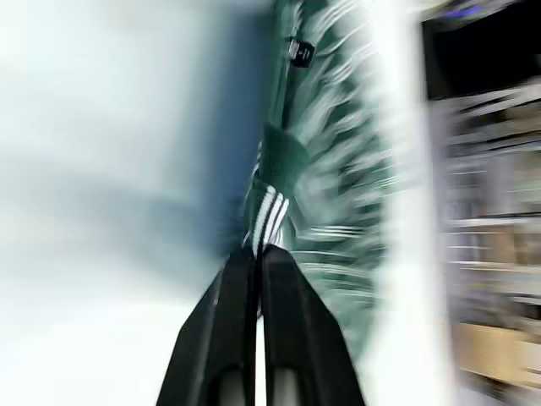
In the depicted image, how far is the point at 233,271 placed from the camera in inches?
2.87

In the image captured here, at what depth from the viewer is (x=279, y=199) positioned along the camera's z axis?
0.092 m

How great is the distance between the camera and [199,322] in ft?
0.199

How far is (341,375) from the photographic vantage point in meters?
0.053

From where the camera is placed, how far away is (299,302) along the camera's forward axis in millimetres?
63

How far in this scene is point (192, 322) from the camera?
0.061 m

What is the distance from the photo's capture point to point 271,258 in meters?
0.078

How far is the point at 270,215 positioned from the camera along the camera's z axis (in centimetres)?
9.0

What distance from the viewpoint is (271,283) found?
0.068 metres
